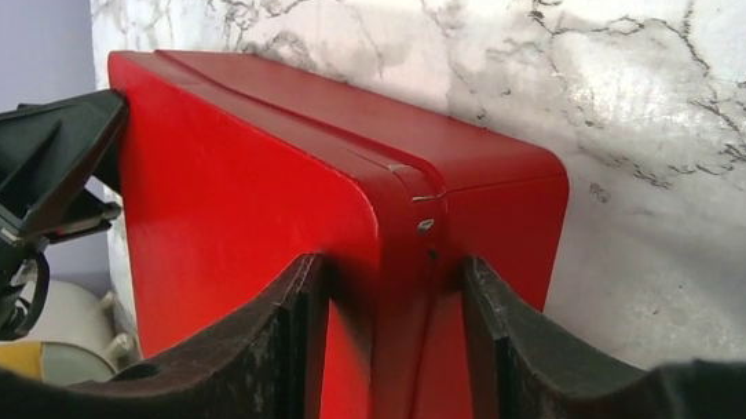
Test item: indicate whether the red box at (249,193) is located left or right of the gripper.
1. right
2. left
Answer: 2
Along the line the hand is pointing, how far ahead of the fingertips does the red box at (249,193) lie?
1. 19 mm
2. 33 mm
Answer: 2
